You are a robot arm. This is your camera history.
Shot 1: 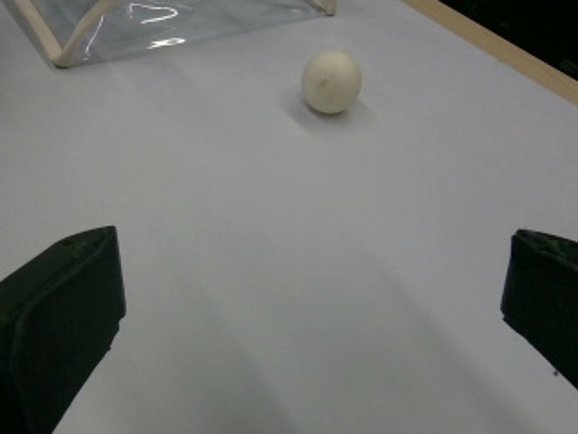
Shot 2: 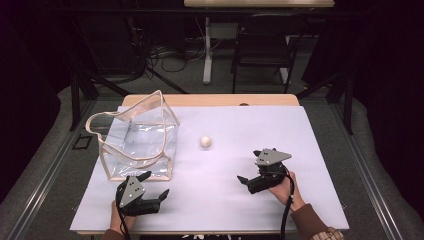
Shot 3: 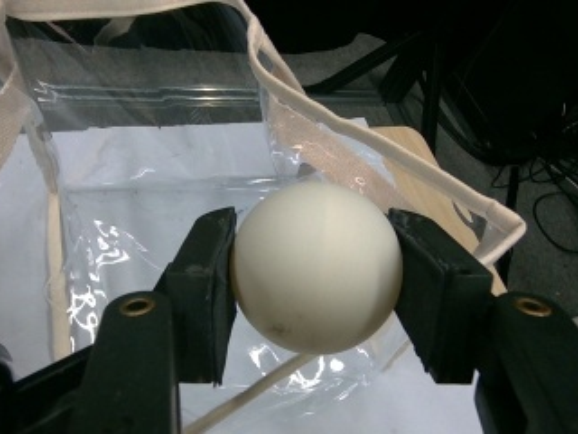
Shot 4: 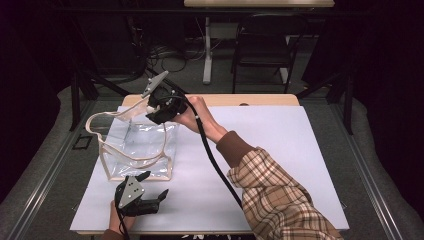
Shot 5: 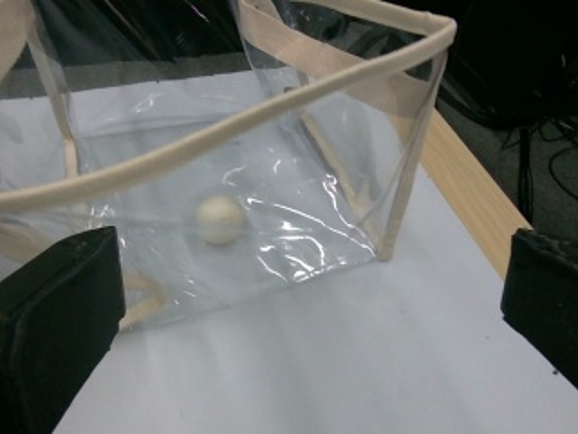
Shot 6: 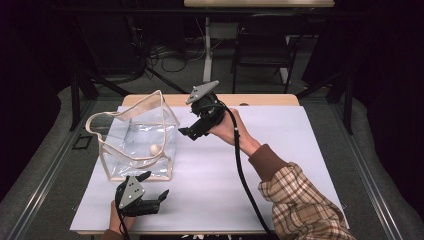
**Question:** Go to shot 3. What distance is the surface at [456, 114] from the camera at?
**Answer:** About 148.5 cm

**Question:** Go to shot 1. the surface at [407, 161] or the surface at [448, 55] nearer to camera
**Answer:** The surface at [407, 161]

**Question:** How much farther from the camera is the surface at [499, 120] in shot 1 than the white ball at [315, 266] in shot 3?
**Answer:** 21.8 cm

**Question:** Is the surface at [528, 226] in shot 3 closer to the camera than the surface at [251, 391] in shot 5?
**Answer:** No

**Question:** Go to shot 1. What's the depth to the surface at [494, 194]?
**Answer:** About 24.5 cm

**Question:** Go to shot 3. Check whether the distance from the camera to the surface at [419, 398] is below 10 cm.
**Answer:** No

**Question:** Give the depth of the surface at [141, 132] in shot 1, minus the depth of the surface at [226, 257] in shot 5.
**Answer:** -9.6 cm

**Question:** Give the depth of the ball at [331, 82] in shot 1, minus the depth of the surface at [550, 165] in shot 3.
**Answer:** -127.5 cm

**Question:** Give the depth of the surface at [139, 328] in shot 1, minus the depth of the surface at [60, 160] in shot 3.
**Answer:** -18.3 cm

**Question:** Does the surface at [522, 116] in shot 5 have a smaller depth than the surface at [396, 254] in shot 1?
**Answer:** No

